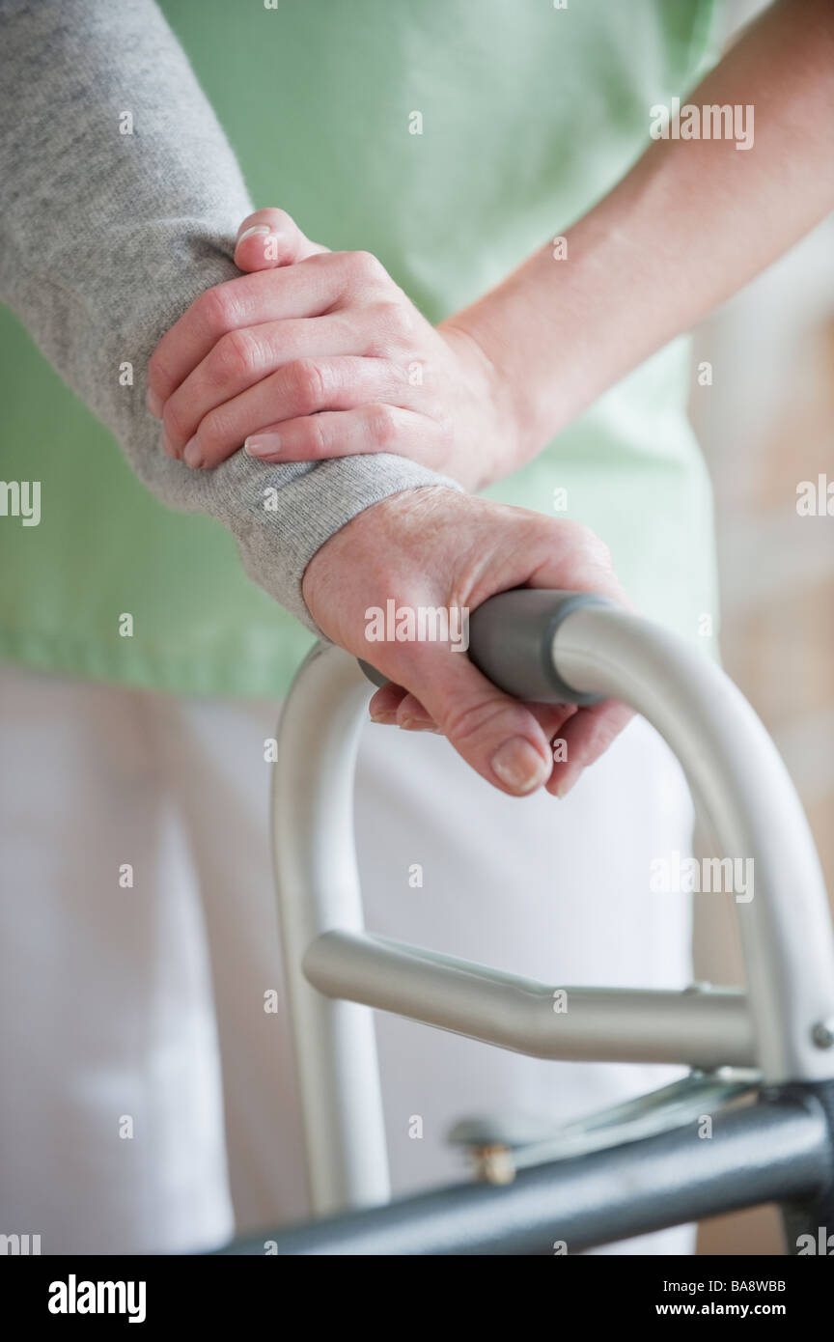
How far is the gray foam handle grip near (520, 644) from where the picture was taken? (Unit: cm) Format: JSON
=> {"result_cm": 74.9}
